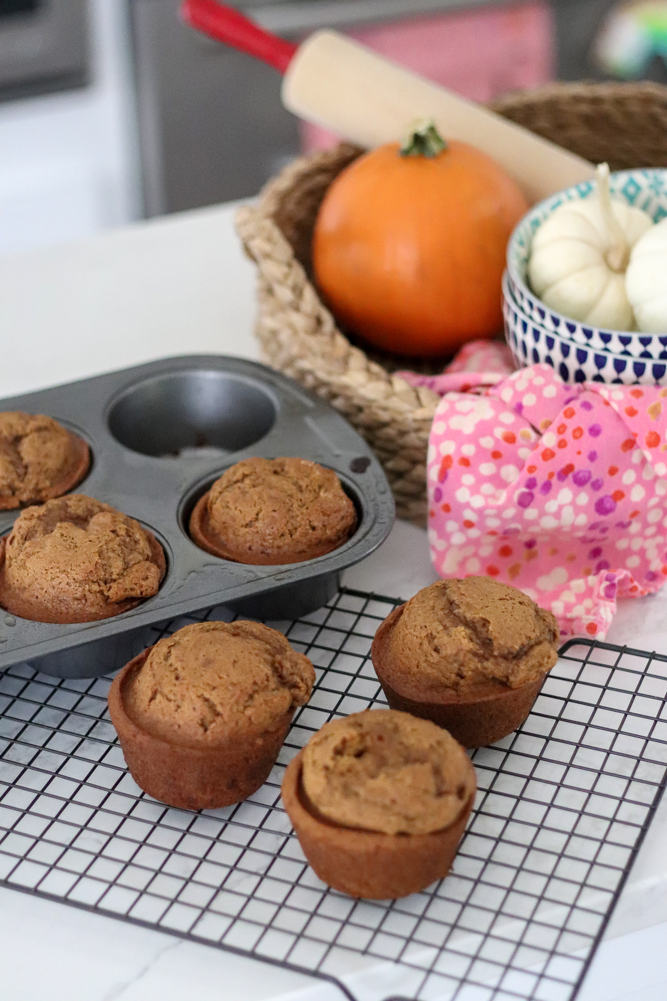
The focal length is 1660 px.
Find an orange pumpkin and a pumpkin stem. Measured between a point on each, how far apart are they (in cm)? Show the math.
Orange pumpkin: at (416, 244), depth: about 91.6 cm
Pumpkin stem: at (612, 224), depth: about 85.1 cm
Difference in the image plane: about 9.7 cm
Depth difference = 91.6 - 85.1 = 6.5 cm
Total distance = sqrt(difference in the image plane^2 + depth difference^2) = sqrt(9.7^2 + 6.5^2) = 11.7 cm
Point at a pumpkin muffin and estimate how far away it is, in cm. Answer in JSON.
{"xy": [209, 711], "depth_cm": 72.4}
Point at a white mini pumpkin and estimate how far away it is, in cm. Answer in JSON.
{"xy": [588, 257], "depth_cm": 85.7}
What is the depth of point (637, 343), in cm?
82.1
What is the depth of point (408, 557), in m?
0.886
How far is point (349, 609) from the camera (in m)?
0.845
